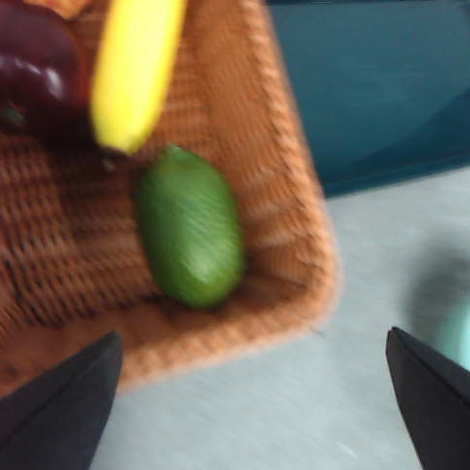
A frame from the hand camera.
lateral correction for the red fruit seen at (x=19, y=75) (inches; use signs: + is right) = -4
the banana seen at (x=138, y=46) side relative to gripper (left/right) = left
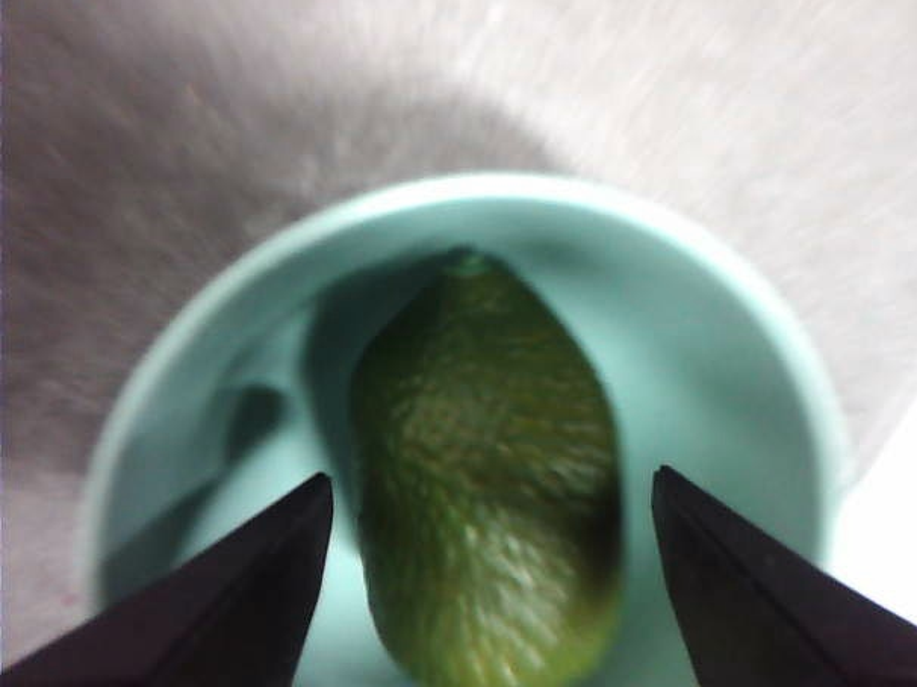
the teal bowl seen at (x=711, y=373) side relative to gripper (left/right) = right
